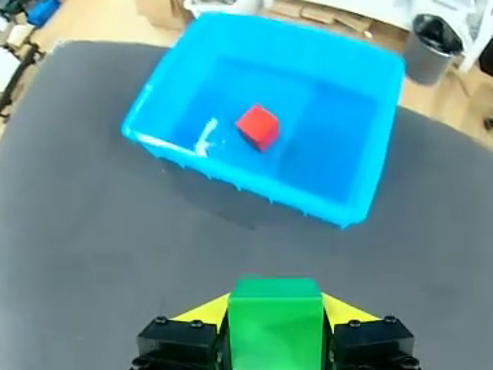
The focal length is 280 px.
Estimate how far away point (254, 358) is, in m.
0.092
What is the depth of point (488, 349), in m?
0.211
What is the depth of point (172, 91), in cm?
26.5
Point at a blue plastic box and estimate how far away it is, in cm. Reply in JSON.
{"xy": [331, 86], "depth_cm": 29.4}
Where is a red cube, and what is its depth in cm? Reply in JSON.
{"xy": [258, 125], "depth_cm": 25.2}
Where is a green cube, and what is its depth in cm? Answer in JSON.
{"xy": [275, 314], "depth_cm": 9.3}
